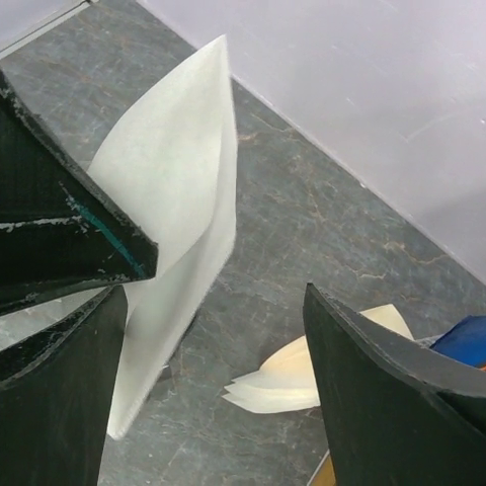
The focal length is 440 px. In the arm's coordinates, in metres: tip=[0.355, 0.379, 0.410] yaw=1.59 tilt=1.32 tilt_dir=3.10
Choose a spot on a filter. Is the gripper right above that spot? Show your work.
Filter: at (172, 203)
Going straight down, the gripper lands at: (147, 398)
Offset right in the picture ≈ -0.016 m, after correcting for the viewing angle (in raw pixels, the point is right of the landing spot)
Offset up in the picture ≈ 0.029 m
Picture right, in the arm's axes = (cos(yaw), sin(yaw)) = (cos(1.59), sin(1.59)) = (-0.019, 1.000)
Picture up, in the arm's axes = (-sin(yaw), cos(yaw)) = (-1.000, -0.019)
Move = offset right · picture right + offset up · picture up = -0.016 · (-0.019, 1.000) + 0.029 · (-1.000, -0.019) = (-0.029, -0.017) m
Goal = tip + move = (0.355, 0.379) + (-0.029, -0.017) = (0.326, 0.362) m
Length of the move = √((-0.029)² + (-0.017)²) = 0.034 m
Lined up (within 0.02 m)? 0.034 ≥ 0.02, so no
